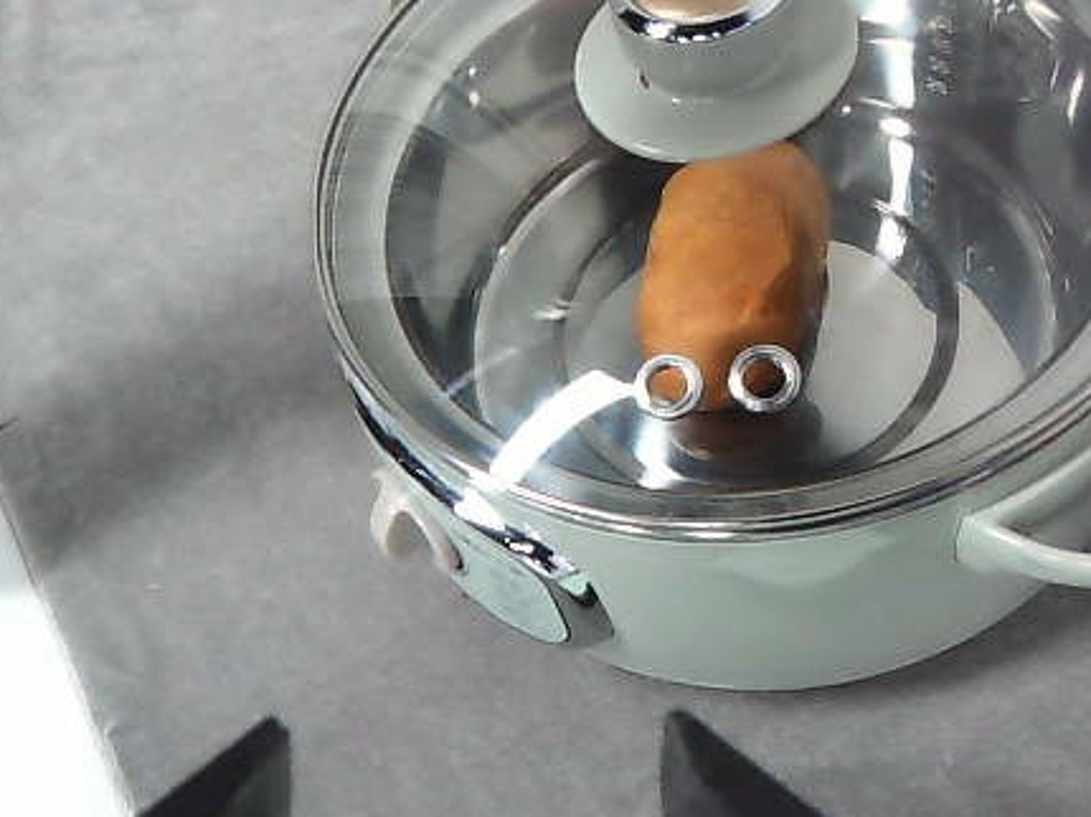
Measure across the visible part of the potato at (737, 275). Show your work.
Physical size ≈ 5.7 cm
Endpoints: (644, 271), (824, 280)
Size in the image = √((824 - 644)² + (280 - 271)²) = 180 px
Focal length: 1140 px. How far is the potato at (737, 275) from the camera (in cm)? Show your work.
Depth = focal length × physical size / size in the image = 1140 × 5.7 / 180 = 36.1 cm
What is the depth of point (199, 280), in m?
0.533
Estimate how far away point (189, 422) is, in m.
0.497
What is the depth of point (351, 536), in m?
0.450
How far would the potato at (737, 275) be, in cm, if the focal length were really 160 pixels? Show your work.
Depth = focal length × physical size / size in the image = 160 × 5.7 / 180 = 5.1 cm
